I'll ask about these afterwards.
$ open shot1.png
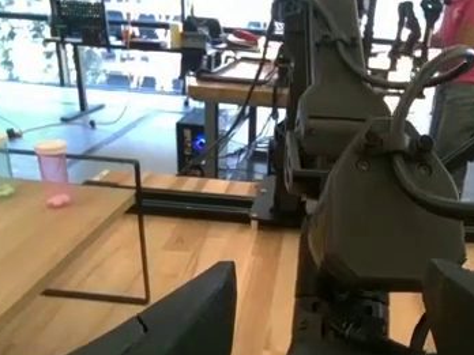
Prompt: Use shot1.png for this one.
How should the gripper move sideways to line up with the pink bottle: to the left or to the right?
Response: left

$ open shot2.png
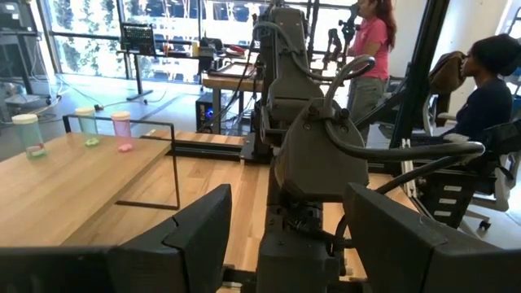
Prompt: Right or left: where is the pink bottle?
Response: left

